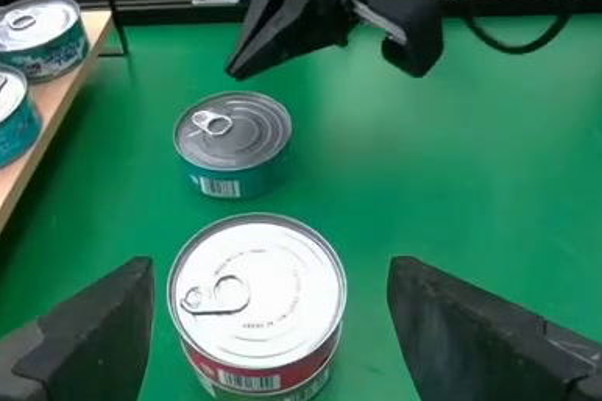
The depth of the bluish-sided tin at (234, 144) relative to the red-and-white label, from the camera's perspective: farther.
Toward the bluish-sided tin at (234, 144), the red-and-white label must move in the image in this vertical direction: up.
